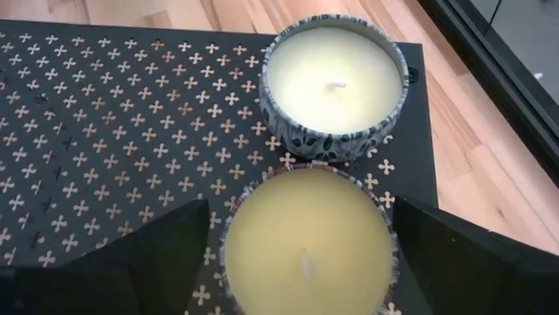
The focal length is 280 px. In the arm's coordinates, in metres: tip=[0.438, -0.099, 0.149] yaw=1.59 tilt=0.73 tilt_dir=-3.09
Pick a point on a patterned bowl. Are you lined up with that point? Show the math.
Patterned bowl: pixel (315, 144)
Spot straight below the gripper: (304, 207)
Error right in the image ≈ 0.005 m
Error up in the image ≈ 0.023 m
Image right, in the arm's axes = (cos(yaw), sin(yaw)) = (cos(1.59), sin(1.59)) = (-0.019, 1.000)
Image up, in the arm's axes = (-sin(yaw), cos(yaw)) = (-1.000, -0.019)
Move = error right * image right + error up * image up = 0.005 * (-0.019, 1.000) + 0.023 * (-1.000, -0.019) = (-0.023, 0.005) m
Goal = tip + move = (0.438, -0.099) + (-0.023, 0.005) = (0.415, -0.094) m
Length of the move = sqrt((-0.023)^2 + 0.005^2) = 0.024 m
Lined up (within 0.02 m)? 0.024 >= 0.02, so no
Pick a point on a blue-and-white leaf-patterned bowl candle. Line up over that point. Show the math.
Blue-and-white leaf-patterned bowl candle: pixel (333, 88)
Spot straight below the gripper: (304, 207)
Error right in the image ≈ 0.013 m
Error up in the image ≈ 0.046 m
Image right, in the arm's axes = (cos(yaw), sin(yaw)) = (cos(1.59), sin(1.59)) = (-0.019, 1.000)
Image up, in the arm's axes = (-sin(yaw), cos(yaw)) = (-1.000, -0.019)
Move = error right * image right + error up * image up = 0.013 * (-0.019, 1.000) + 0.046 * (-1.000, -0.019) = (-0.046, 0.012) m
Goal = tip + move = (0.438, -0.099) + (-0.046, 0.012) = (0.392, -0.087) m
Length of the move = sqrt((-0.046)^2 + 0.012^2) = 0.048 m
Lined up before moving (within 0.02 m)? 0.048 >= 0.02, so no
